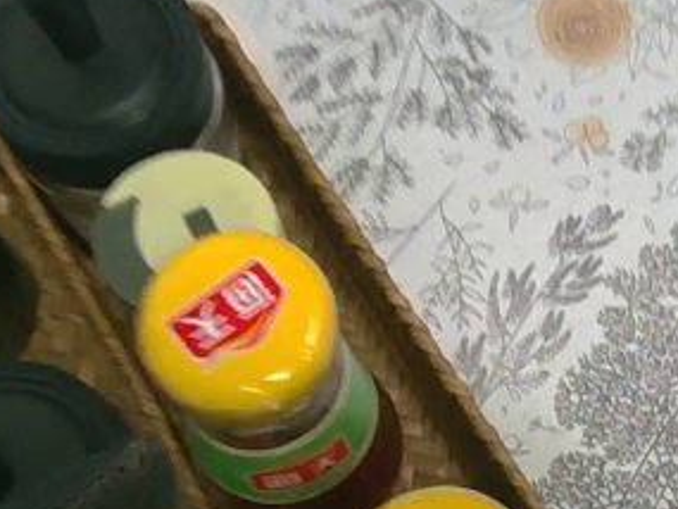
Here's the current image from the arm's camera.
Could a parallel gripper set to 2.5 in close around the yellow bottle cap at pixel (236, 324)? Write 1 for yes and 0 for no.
1
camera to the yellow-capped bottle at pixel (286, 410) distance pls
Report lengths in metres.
Depth: 0.178 m.
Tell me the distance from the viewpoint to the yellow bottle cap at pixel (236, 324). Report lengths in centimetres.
Around 16.9 cm.
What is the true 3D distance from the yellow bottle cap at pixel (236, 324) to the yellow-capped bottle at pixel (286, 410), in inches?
Around 0.7 in, point to point.
